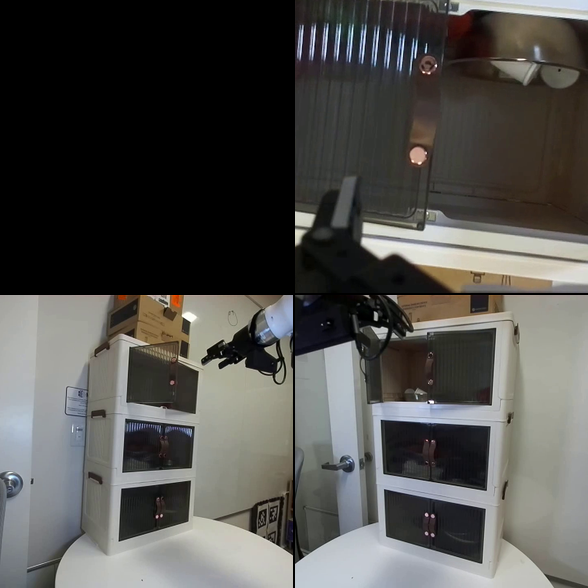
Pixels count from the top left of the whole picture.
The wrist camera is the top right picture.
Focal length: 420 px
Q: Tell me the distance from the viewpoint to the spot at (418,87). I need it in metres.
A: 0.355 metres
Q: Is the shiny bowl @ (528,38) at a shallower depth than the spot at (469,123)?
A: Yes
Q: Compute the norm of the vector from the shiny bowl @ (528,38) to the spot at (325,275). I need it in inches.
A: 17.8 inches
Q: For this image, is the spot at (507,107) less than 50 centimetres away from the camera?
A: No
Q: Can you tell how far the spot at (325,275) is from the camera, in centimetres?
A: 10.3 centimetres
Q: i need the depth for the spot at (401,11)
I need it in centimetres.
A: 36.4 centimetres
